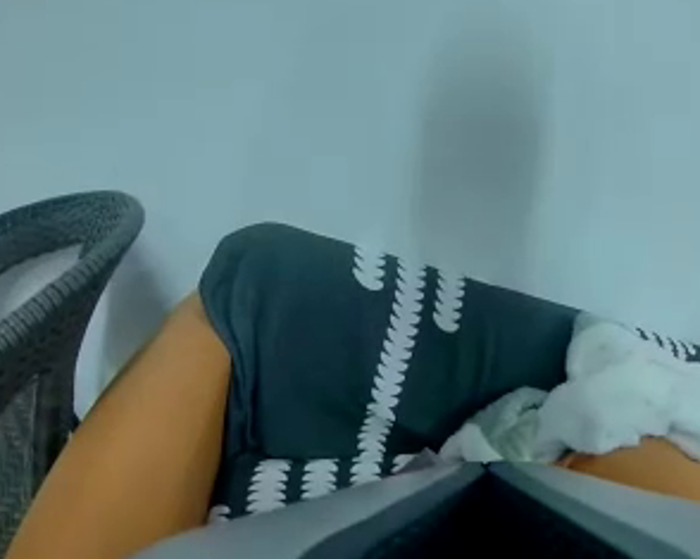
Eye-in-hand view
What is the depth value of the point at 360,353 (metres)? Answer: 0.507 metres
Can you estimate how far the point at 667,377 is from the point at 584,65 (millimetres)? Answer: 596 millimetres
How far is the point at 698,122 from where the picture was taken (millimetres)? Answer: 475 millimetres
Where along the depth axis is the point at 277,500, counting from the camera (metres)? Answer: 0.422 metres
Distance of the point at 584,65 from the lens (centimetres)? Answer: 45.4 centimetres
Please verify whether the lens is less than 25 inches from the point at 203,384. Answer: yes
